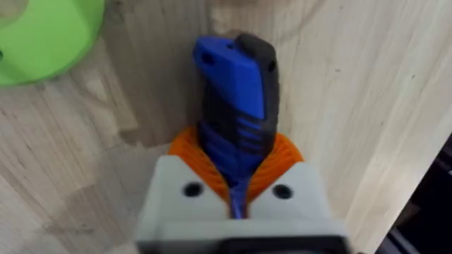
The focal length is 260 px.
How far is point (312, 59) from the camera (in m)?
0.185
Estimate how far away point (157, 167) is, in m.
0.151
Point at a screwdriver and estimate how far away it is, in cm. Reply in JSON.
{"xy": [236, 120], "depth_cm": 15.2}
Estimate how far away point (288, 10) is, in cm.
15.8
